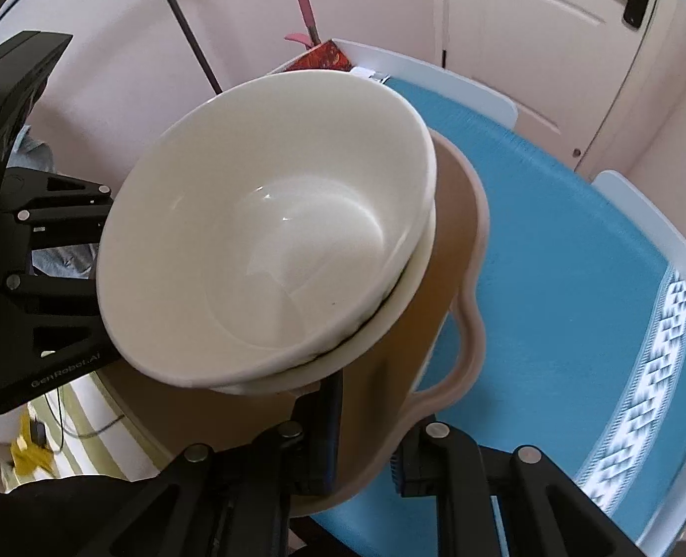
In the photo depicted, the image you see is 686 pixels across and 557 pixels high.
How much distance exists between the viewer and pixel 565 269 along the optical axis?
0.582 ft

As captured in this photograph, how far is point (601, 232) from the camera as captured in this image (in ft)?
0.591

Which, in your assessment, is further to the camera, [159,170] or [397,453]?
[159,170]

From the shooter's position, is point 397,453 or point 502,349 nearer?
point 397,453

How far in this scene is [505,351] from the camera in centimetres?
16.8

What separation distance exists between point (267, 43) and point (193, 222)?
2.394 ft

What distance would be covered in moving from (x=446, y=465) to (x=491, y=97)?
28.7 centimetres

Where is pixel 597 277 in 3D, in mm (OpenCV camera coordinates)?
(191, -4, 170)

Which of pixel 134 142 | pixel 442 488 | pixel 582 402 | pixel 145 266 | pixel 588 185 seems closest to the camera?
pixel 442 488

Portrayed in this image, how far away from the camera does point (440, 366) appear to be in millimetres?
173

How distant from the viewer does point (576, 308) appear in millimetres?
167

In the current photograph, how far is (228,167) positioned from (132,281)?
0.245ft

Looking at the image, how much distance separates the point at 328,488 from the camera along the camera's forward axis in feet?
0.209

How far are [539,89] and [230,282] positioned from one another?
121.9cm

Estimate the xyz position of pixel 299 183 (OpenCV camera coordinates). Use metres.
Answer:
(-0.023, -0.049, 0.150)

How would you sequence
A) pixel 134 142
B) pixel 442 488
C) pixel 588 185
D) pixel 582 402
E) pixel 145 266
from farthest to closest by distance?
pixel 134 142 → pixel 588 185 → pixel 582 402 → pixel 145 266 → pixel 442 488

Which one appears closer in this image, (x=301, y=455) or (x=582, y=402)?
(x=301, y=455)

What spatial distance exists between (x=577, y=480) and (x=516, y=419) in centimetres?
7.5

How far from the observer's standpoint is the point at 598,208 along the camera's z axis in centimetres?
18.6

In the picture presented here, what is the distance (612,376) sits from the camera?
14.5cm

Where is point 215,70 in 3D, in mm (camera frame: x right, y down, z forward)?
(-309, -496, 553)

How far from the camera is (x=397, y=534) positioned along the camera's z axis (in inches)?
5.32
